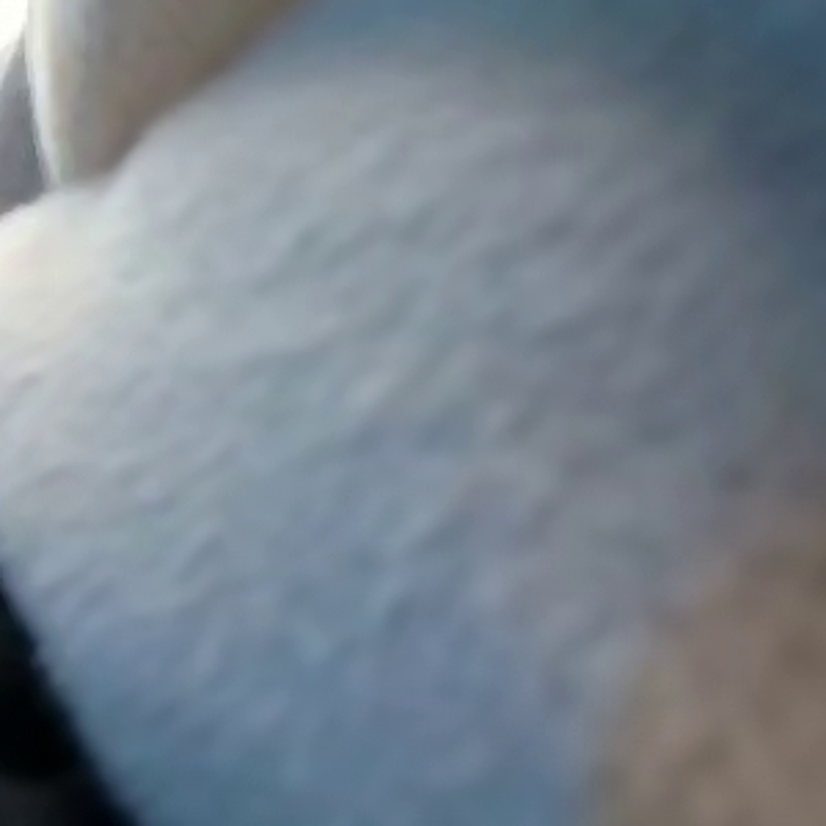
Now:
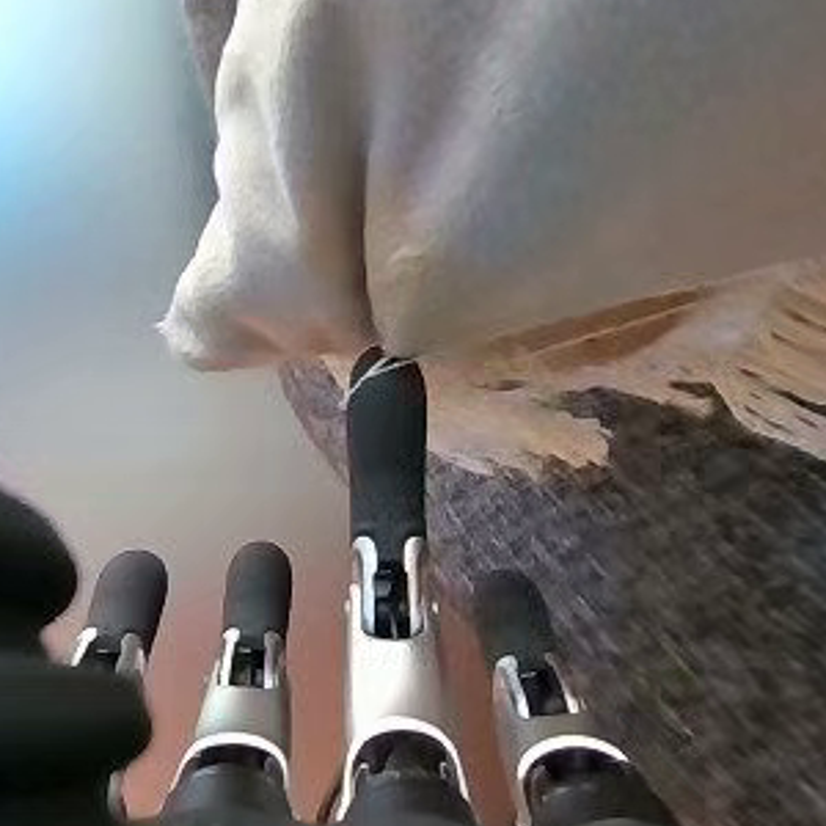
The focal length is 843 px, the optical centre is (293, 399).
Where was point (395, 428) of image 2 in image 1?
moved
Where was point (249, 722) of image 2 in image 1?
moved
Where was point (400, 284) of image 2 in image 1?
moved
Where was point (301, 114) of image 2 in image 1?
moved
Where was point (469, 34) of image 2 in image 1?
moved
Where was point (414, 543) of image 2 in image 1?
moved
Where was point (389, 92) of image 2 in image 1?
moved
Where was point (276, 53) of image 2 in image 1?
moved
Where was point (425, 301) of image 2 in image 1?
moved
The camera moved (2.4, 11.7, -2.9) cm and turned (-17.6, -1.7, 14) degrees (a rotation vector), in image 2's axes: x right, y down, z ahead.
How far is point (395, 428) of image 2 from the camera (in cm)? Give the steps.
In image 1: it moved, so can't triangulate
Depth ≈ 11.8 cm
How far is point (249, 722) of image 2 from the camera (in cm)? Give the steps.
In image 1: it moved, so can't triangulate
Depth ≈ 10.5 cm
